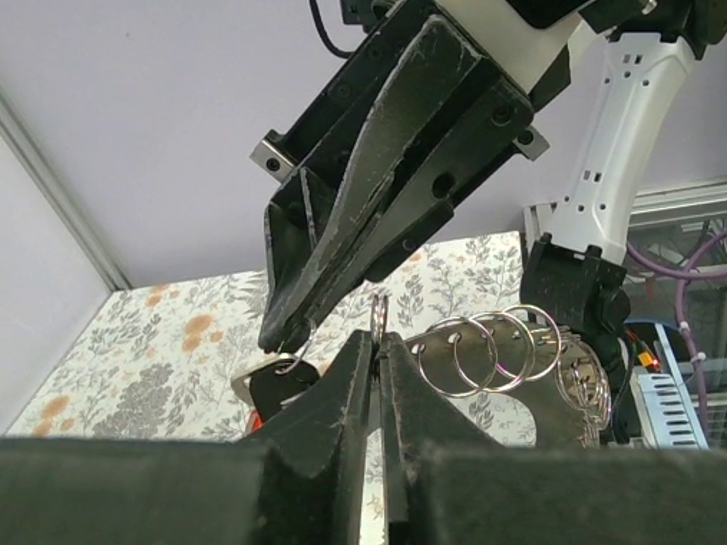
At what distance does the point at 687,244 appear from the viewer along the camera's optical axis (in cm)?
74.0

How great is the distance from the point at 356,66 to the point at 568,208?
13.54 inches

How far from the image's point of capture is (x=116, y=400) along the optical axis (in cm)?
75.5

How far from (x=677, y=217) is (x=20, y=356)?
0.960 meters

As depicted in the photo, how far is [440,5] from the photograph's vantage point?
19.5cm

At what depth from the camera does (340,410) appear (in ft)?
0.300

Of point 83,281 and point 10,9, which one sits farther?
point 83,281

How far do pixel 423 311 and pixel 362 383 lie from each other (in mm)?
610

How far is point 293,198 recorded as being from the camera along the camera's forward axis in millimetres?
226

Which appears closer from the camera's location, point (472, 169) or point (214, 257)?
point (472, 169)

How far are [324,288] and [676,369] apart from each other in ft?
1.604

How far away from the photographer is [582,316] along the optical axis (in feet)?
1.525

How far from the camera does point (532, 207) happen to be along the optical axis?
830 millimetres

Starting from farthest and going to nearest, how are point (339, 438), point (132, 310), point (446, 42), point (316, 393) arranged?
point (132, 310)
point (446, 42)
point (316, 393)
point (339, 438)

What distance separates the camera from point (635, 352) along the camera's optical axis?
57.2 centimetres

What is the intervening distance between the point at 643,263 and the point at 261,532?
0.685 m

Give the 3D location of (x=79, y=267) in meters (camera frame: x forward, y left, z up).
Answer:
(0.970, 0.489, 0.008)

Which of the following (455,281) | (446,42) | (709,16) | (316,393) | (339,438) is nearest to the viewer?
(339,438)

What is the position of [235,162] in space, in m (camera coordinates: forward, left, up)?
(0.855, 0.194, 0.167)

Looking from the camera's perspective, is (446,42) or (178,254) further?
(178,254)

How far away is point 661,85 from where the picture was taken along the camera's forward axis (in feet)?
1.492

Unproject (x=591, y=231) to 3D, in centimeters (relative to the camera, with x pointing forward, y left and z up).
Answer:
(47.2, -19.6, 3.5)

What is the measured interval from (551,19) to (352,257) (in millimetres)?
109
